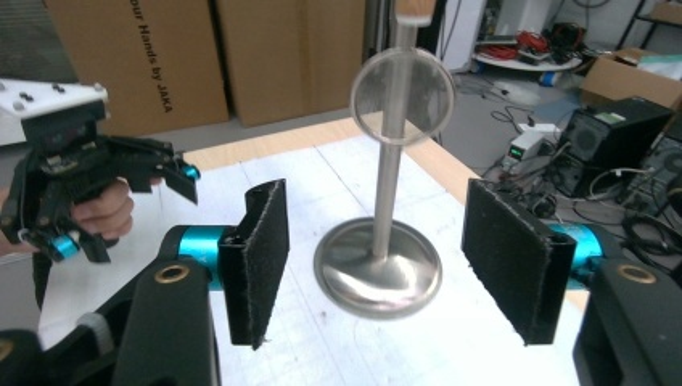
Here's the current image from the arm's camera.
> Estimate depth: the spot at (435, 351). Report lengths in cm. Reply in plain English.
The camera sees the spot at (435, 351) at a depth of 32.9 cm.
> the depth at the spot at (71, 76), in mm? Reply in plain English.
Relative to the camera, the spot at (71, 76) sits at a depth of 2198 mm.
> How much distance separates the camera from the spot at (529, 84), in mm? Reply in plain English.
The depth of the spot at (529, 84) is 2555 mm.
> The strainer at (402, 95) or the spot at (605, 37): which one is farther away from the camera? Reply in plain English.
Of the strainer at (402, 95) and the spot at (605, 37), the one sitting further away is the spot at (605, 37).
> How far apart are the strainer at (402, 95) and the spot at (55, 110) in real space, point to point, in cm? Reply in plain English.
Measured in 3D, the distance from the strainer at (402, 95) to the spot at (55, 110) is 26.8 cm.
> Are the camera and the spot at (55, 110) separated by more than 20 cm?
Yes.
